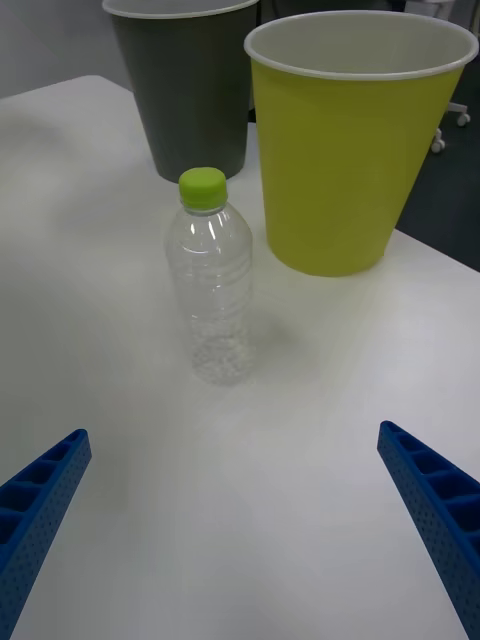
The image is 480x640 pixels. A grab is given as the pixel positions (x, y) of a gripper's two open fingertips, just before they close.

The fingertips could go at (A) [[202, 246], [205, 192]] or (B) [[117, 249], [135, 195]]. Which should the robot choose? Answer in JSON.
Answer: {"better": "A", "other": "misses"}

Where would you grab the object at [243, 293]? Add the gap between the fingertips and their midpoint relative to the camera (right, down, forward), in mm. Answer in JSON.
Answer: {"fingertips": [[167, 207], [250, 215]], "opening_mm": 61, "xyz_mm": [-20, -80, 279]}

